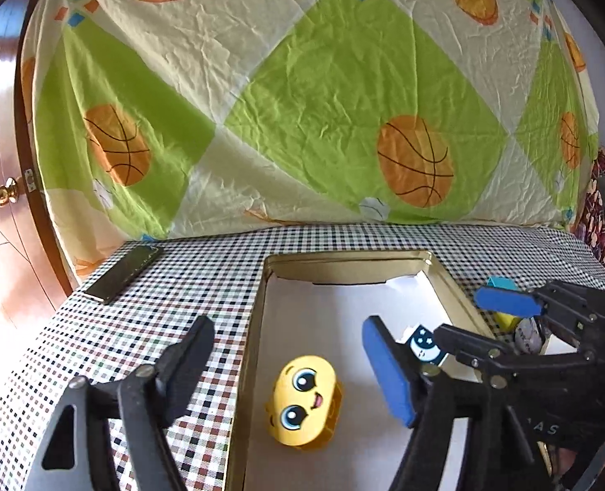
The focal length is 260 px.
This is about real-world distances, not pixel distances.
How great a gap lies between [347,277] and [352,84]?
10.93 inches

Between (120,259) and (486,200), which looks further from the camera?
(486,200)

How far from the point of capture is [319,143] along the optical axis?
0.361 m

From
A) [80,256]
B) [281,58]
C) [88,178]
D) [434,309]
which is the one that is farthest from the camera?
[80,256]

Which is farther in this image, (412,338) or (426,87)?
(426,87)

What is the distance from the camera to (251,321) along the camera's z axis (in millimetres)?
198

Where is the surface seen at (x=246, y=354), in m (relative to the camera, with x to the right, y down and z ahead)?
(-0.040, 0.079, 0.169)

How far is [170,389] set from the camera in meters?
0.063

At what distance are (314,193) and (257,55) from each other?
0.243 m

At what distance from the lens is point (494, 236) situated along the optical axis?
416mm

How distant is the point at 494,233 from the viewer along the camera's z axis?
0.424 metres

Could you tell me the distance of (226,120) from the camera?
13.47 inches

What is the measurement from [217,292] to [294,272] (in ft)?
0.336

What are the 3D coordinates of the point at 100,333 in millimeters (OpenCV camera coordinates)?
(-243, 106, 221)

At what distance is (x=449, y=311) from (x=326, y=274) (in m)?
0.145

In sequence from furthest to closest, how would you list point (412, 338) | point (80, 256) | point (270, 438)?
1. point (80, 256)
2. point (412, 338)
3. point (270, 438)

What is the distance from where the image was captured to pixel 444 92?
0.317 m

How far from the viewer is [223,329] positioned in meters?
0.246

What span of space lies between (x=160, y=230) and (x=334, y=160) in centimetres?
32.2

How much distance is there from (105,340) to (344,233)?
0.390m

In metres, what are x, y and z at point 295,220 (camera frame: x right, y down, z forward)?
(-0.012, -0.045, 0.450)

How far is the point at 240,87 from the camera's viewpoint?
310mm

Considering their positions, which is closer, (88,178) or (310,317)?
(310,317)
